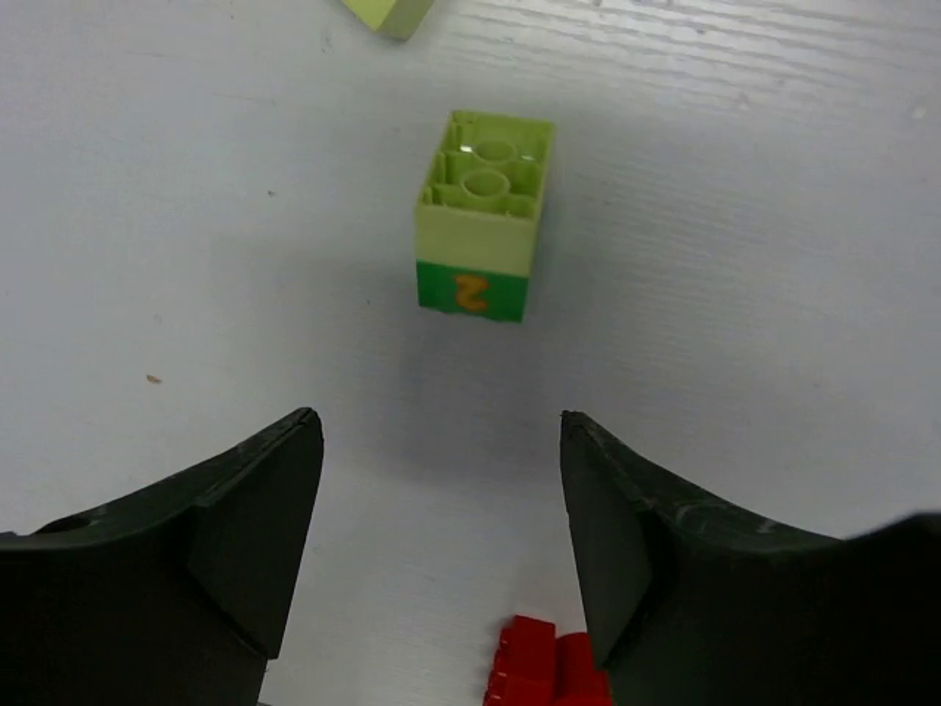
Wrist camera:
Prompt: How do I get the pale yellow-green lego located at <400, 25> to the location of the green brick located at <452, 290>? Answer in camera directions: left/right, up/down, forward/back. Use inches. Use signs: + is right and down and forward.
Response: (0.5, 2.7, 0.5)

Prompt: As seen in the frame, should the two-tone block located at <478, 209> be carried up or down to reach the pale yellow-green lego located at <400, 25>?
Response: up

